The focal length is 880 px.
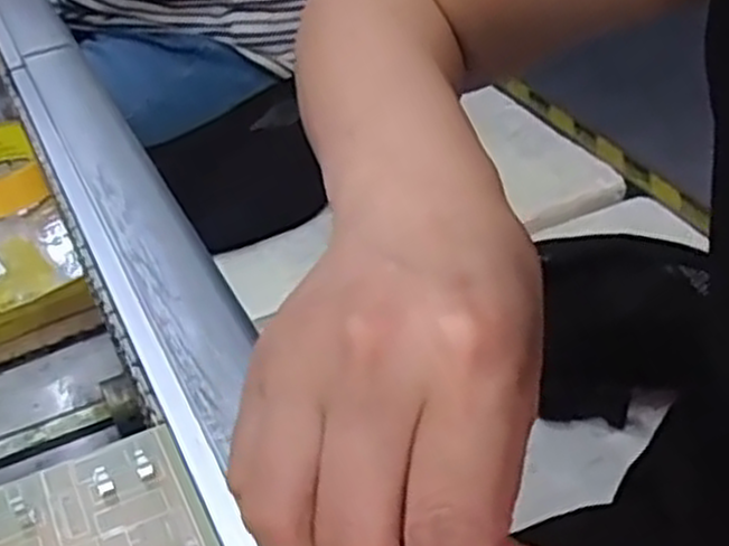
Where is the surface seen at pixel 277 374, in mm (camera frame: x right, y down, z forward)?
(-22, 25, 212)

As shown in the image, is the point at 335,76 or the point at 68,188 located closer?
the point at 335,76

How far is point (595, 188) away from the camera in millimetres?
840

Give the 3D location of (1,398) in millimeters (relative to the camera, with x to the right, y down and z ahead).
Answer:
(-210, 73, 487)

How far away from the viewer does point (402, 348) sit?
0.19 metres

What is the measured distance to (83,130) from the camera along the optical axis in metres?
0.47

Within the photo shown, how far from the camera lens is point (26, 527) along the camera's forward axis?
294 mm

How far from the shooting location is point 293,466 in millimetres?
198

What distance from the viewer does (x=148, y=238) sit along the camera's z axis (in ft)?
1.32

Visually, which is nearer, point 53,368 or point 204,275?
point 204,275

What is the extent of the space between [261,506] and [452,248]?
79 millimetres

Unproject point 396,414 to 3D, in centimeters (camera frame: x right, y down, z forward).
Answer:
(0.7, 3.1, 19.1)

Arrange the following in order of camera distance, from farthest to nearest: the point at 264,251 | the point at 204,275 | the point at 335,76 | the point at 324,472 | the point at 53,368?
the point at 264,251
the point at 53,368
the point at 204,275
the point at 335,76
the point at 324,472

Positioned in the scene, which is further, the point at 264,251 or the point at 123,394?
the point at 264,251

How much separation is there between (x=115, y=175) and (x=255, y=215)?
0.36 metres

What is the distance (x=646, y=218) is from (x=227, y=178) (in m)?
0.38

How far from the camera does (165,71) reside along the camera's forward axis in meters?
0.90

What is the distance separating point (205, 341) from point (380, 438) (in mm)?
172

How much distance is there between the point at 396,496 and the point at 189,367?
0.17m

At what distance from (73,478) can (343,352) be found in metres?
0.16

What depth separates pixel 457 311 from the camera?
195 mm

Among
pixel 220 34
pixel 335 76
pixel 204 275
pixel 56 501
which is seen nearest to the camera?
pixel 56 501

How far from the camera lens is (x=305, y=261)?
801 millimetres
